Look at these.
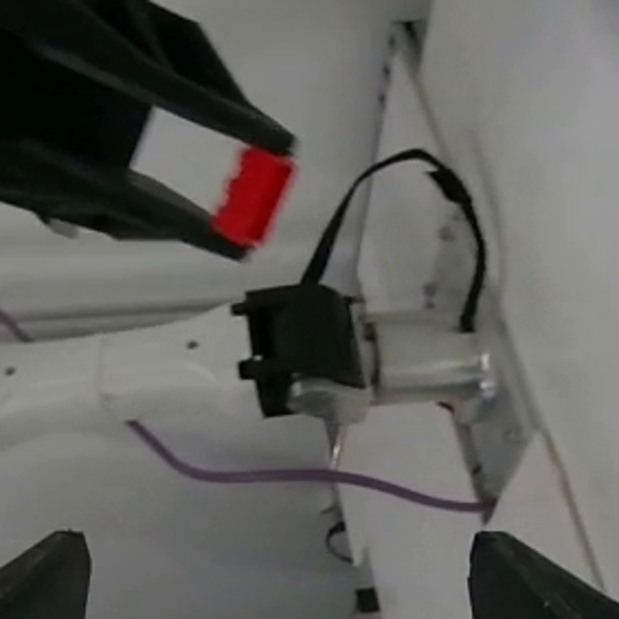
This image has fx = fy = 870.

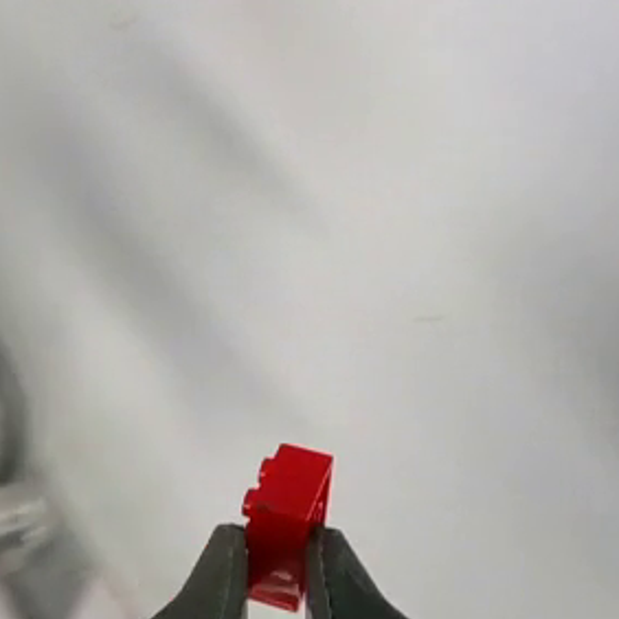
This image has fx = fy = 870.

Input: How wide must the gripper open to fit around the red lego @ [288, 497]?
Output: approx. 0.5 inches
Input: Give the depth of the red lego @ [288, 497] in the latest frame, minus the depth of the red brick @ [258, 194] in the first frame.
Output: -3.1 inches
